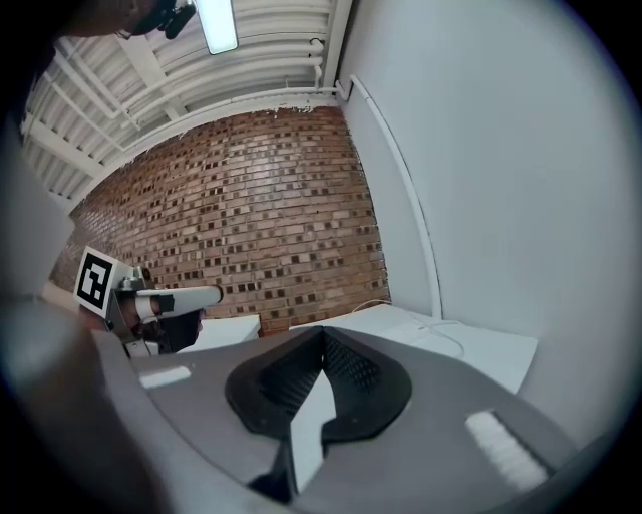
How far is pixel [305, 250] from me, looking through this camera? 90.2 centimetres
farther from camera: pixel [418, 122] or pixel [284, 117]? Pixel [284, 117]
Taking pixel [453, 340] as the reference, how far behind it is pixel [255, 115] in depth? 64.1 centimetres
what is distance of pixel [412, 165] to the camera 57.6 centimetres
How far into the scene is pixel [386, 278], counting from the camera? 95.1 centimetres
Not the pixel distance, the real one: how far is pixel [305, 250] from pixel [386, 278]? 55.8 centimetres
